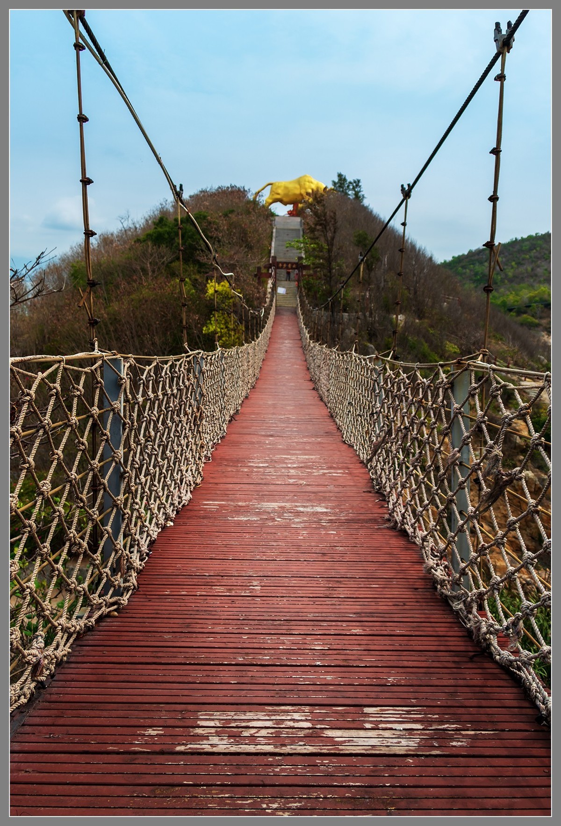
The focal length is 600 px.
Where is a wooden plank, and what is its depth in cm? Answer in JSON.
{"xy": [280, 654], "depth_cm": 228.0}
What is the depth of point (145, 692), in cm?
207.8
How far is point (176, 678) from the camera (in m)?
2.149
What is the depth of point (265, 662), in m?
2.233
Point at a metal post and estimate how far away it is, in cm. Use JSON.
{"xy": [108, 458], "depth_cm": 267.0}
